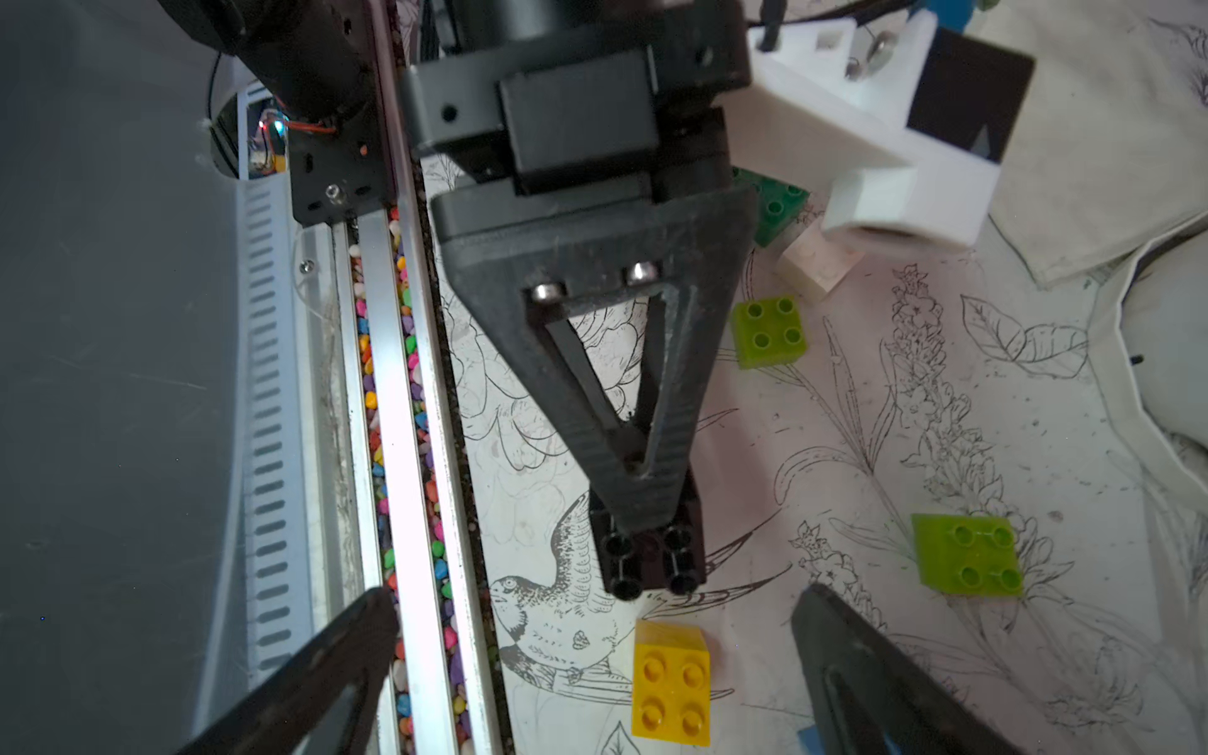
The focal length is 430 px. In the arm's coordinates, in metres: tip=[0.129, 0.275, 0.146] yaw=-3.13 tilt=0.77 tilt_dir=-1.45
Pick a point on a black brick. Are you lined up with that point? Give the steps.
Black brick: at (647, 569)
Spot straight below the gripper: (606, 589)
Gap right in the picture ≈ 0.012 m
Gap up in the picture ≈ 0.005 m
Picture right, in the arm's axes = (cos(yaw), sin(yaw)) = (cos(-3.13), sin(-3.13)) = (-1.000, -0.012)
Picture up, in the arm's axes = (-sin(yaw), cos(yaw)) = (0.012, -1.000)
Move = gap right * picture right + gap up * picture up = 0.012 * (-1.000, -0.012) + 0.005 * (0.012, -1.000) = (-0.012, -0.005) m
New position = tip + move = (0.129, 0.275) + (-0.012, -0.005) = (0.117, 0.270) m
Length of the move = sqrt((-0.012)^2 + (-0.005)^2) = 0.013 m
Lined up (within 0.02 m)? 0.013 < 0.02, so yes
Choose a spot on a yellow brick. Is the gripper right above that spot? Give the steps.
Yellow brick: at (671, 684)
Spot straight below the gripper: (606, 589)
Gap right in the picture ≈ 0.022 m
Gap up in the picture ≈ -0.043 m
Picture right, in the arm's axes = (cos(yaw), sin(yaw)) = (cos(-3.13), sin(-3.13)) = (-1.000, -0.012)
Picture up, in the arm's axes = (-sin(yaw), cos(yaw)) = (0.012, -1.000)
Move = gap right * picture right + gap up * picture up = 0.022 * (-1.000, -0.012) + (-0.043) * (0.012, -1.000) = (-0.023, 0.043) m
New position = tip + move = (0.129, 0.275) + (-0.023, 0.043) = (0.106, 0.318) m
Length of the move = sqrt((-0.023)^2 + 0.043^2) = 0.049 m
Lined up (within 0.02 m)? 0.049 >= 0.02, so no
